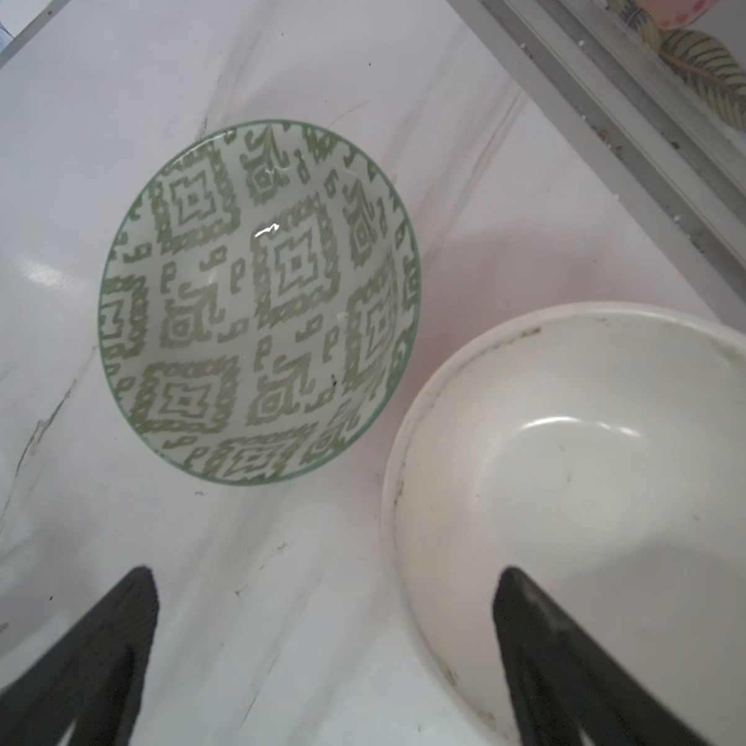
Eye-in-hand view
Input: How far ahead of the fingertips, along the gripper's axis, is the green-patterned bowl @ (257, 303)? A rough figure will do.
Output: 5 in
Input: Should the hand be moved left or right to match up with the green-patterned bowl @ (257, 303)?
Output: left
